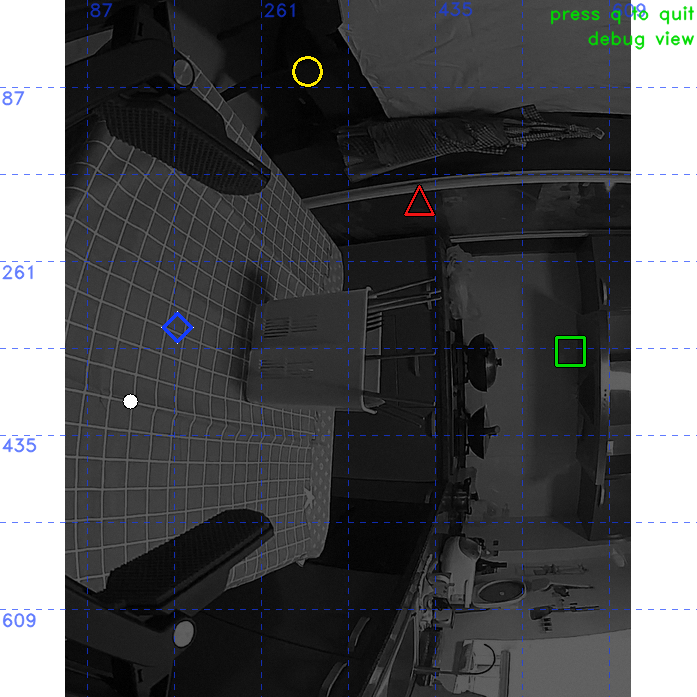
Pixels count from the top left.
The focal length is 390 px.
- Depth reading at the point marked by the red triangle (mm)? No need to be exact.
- 1526 millimetres.
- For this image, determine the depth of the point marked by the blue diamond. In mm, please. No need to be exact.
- 375 millimetres.
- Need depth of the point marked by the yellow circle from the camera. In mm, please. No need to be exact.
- 1210 millimetres.
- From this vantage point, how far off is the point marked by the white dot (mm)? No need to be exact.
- 312 millimetres.
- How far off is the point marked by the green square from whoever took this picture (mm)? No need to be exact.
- 2153 millimetres.
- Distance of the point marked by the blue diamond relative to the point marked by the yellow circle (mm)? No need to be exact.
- 1330 millimetres.
